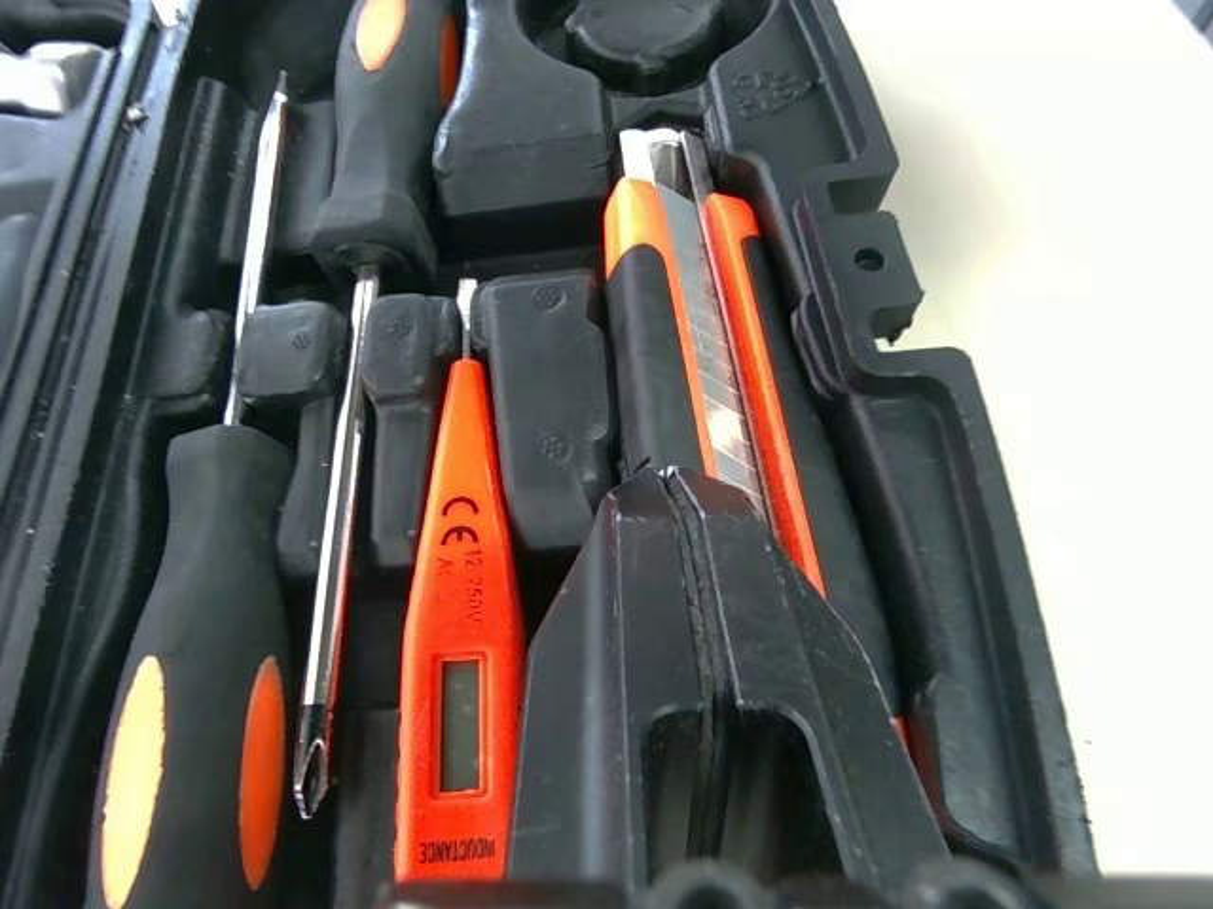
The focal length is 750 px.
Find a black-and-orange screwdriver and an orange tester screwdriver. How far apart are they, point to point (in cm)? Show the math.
Black-and-orange screwdriver: pixel (192, 703), depth: about 10.4 cm
Orange tester screwdriver: pixel (457, 663), depth: about 10.6 cm
Gap in the image plane: about 3.7 cm
Depth gap = 10.6 - 10.4 = 0.2 cm
Straight-line distance = sqrt(gap in the image plane^2 + depth gap^2) = sqrt(3.7^2 + 0.2^2) = 3.7 cm
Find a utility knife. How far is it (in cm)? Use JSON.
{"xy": [668, 305], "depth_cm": 12.4}
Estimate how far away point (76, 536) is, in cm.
11.7
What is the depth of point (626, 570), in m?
0.068
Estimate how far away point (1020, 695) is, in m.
0.090
